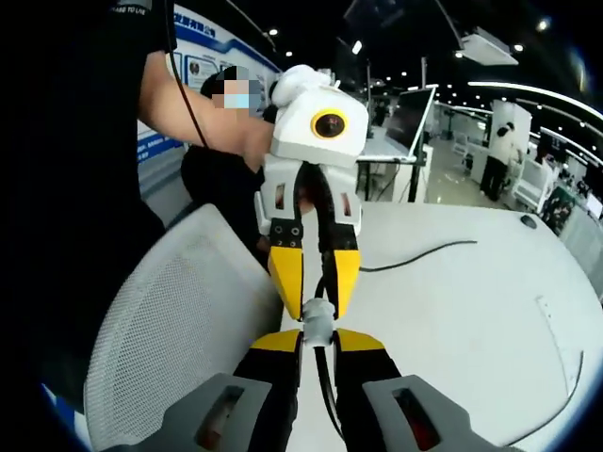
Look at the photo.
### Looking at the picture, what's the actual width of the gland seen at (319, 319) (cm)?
1.9 cm

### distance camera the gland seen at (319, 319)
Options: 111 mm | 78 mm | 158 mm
111 mm

